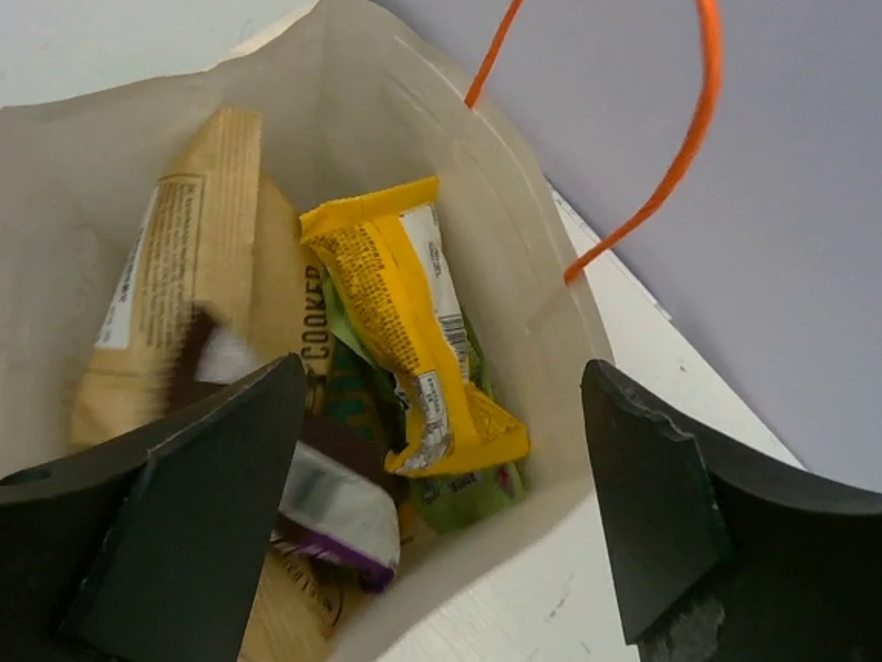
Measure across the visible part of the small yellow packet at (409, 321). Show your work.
Real size ≈ 11.4 cm
Edge pixels: (365, 197), (463, 473)
Size in the image = √((463 − 365)² + (473 − 197)²) = 293 px
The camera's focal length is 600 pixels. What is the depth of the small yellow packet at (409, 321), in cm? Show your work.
Depth = focal length × real size ÷ size in the image = 600 × 11.4 ÷ 293 = 23.3 cm
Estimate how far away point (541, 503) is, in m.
0.21
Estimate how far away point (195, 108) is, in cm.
20.5
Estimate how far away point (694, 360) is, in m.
0.50
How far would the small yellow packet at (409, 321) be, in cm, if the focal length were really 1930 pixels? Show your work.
Depth = focal length × real size ÷ size in the image = 1930 × 11.4 ÷ 293 = 75.1 cm
